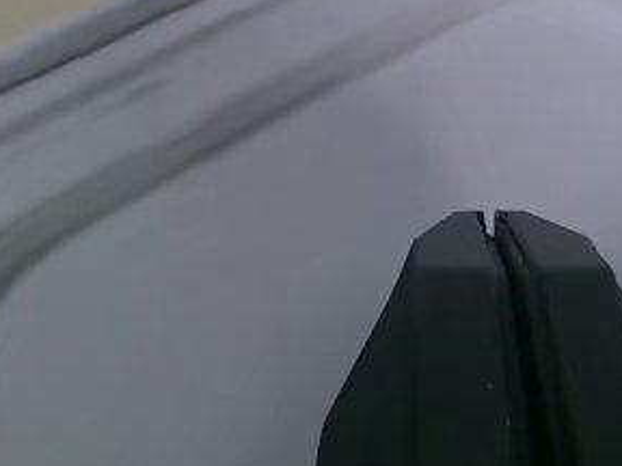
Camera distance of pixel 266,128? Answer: approx. 4.3 inches
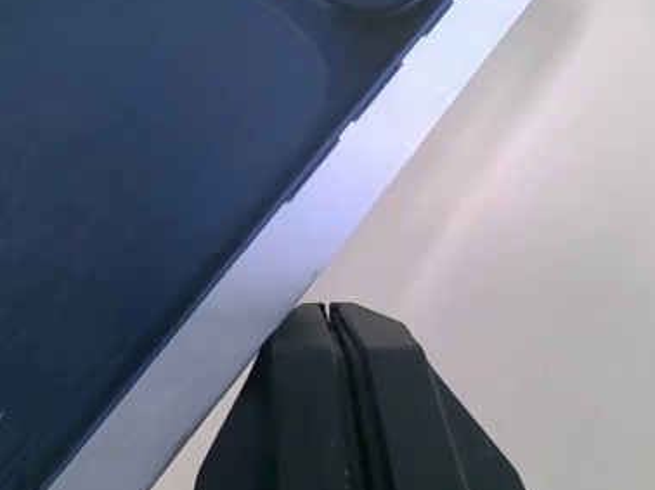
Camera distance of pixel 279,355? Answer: approx. 3.0 inches
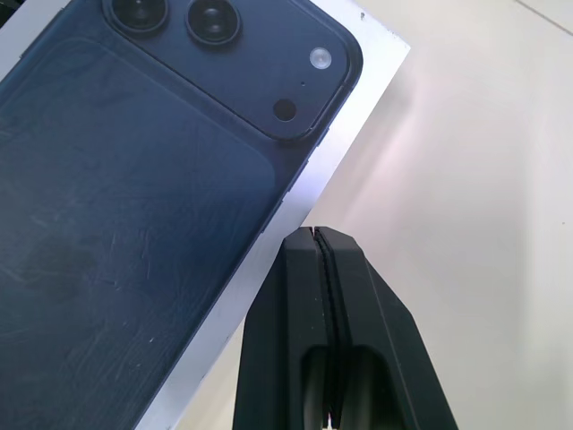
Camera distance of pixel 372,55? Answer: approx. 4.2 inches
